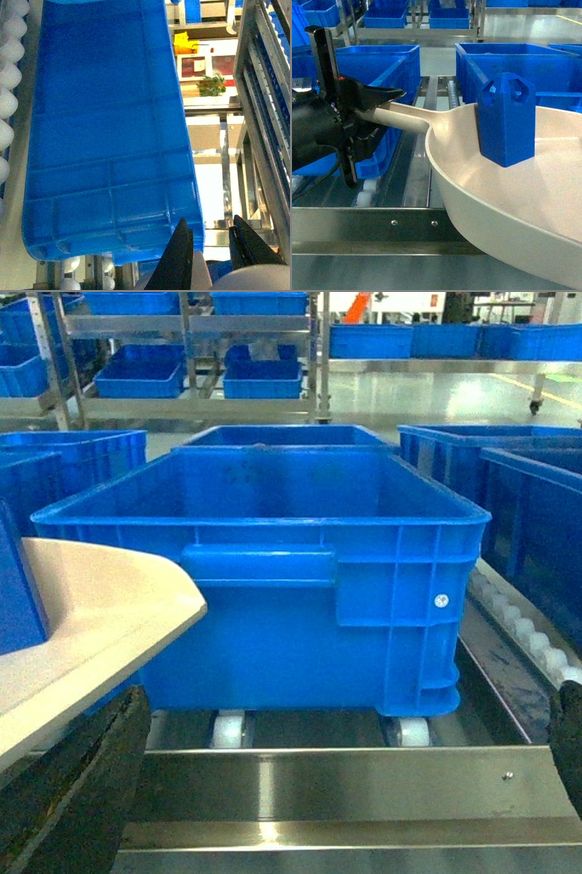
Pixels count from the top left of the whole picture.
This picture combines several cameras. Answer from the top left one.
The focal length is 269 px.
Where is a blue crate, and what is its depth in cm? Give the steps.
Pixel: (112, 133)
Endpoints: (30, 132), (187, 132)
Apparent span = 187 - 30 = 157 px
Real span ≈ 15.1 cm
Depth = focal length × real span / apparent span = 269 × 15.1 / 157 = 25.9 cm
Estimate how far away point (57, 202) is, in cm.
23.2
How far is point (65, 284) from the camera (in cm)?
30.5
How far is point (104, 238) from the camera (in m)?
0.235
